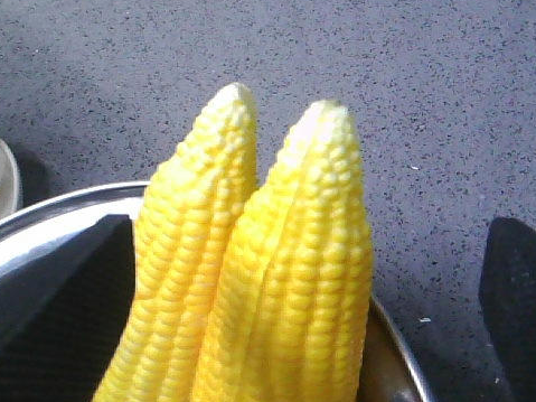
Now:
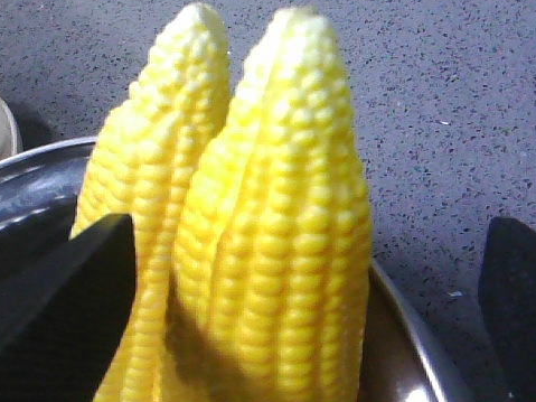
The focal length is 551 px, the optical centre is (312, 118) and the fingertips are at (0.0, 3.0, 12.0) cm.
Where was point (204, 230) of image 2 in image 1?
[252, 261]
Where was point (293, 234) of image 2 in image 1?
[320, 264]
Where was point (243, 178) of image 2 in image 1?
[285, 222]
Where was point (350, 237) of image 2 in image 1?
[359, 266]
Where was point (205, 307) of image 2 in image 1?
[251, 319]
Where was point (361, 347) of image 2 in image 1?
[362, 353]
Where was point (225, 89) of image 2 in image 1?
[253, 149]
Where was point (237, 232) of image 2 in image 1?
[279, 262]
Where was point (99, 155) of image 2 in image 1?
[151, 201]
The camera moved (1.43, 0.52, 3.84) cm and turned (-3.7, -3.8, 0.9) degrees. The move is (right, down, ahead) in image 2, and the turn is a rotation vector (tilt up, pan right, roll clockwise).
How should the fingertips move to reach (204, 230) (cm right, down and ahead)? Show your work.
Same point in image 1: (252, 261)
Lens distortion: small
Without the rotation = (252, 261) rotated by (3.7, 3.8, -0.9) degrees = (291, 224)
Parallax in x = 291 - 204 = 87 px
Pixels from centre = 291 - 312 = -21 px
Depth = (focal length * move right - pixels from centre * move ahead) / parallax = (551 * 1.43 - (-21) * 3.84) / 87 = (787.93 - (-80.64)) / 87 = 868.57 / 87 = 10.0 cm
Right of the camera = (x - centre x) * depth / focal length = (204 - 312) * 10.0 / 551 = -2.0 cm
Down from the camera = (y - centre y) * depth / focal length = (230 - 118) * 10.0 / 551 = 2.0 cm
From the fingertips = (right, down, depth) - fingertips = (-2.0, 2.0, 10.0) - (0.0, 3.0, 12.0) = (-2.0, -1.0, -2.0) cm
Between the fingers? maybe
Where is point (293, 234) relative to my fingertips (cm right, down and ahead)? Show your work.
Same point in image 1: (320, 264)
Lens distortion: small
Without the rotation = (320, 264) rotated by (3.7, 3.8, -0.9) degrees = (358, 226)
Parallax in x = 358 - 293 = 65 px
Pixels from centre = 358 - 312 = 46 px
Depth = (focal length * move right - pixels from centre * move ahead) / parallax = (551 * 1.43 - 46 * 3.84) / 65 = (787.93 - 176.64) / 65 = 611.29 / 65 = 9.4 cm
Right of the camera = (x - centre x) * depth / focal length = (293 - 312) * 9.4 / 551 = -0.3 cm
Down from the camera = (y - centre y) * depth / focal length = (234 - 118) * 9.4 / 551 = 2.0 cm
From the fingertips = (right, down, depth) - fingertips = (-0.3, 2.0, 9.4) - (0.0, 3.0, 12.0) = (-0.3, -1.0, -2.6) cm
Between the fingers? no
